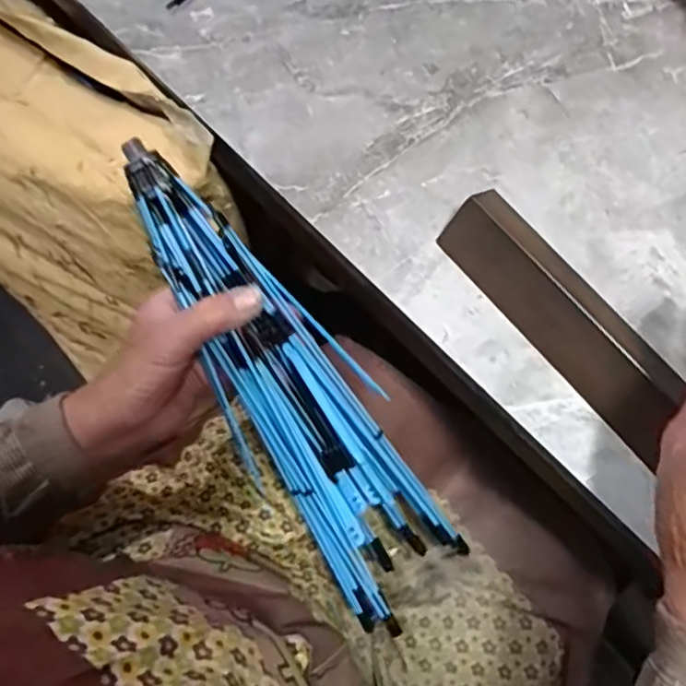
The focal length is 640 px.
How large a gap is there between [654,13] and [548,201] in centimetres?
15.8

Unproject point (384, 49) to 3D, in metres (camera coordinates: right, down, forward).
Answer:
(0.028, -0.198, 0.431)

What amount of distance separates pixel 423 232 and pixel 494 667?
321 mm

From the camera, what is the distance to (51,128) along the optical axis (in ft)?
1.660

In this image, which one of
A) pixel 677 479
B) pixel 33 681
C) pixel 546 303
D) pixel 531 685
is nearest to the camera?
pixel 33 681

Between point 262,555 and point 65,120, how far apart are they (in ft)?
1.232

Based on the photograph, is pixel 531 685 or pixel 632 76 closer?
pixel 632 76

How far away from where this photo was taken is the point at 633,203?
39.6 cm

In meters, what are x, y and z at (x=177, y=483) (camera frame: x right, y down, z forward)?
(-0.135, 0.115, 0.522)

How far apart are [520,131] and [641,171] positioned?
0.259 feet

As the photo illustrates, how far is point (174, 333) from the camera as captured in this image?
38.2 centimetres

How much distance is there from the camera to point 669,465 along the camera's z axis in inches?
11.34

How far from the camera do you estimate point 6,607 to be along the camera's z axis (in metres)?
0.250

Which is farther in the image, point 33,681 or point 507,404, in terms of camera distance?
point 507,404

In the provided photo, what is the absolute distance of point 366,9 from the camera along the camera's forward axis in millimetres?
441

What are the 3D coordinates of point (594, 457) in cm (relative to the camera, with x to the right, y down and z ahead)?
(14.2, 6.5, 36.1)

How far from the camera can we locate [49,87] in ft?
1.738

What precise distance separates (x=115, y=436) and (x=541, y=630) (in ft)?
1.094

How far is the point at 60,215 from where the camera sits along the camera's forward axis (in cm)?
53.2

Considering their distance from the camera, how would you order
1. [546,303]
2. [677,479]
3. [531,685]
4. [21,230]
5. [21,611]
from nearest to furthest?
[21,611]
[677,479]
[546,303]
[531,685]
[21,230]

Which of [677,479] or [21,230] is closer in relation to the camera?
[677,479]

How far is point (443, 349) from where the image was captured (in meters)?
0.380

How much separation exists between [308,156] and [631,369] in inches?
9.21
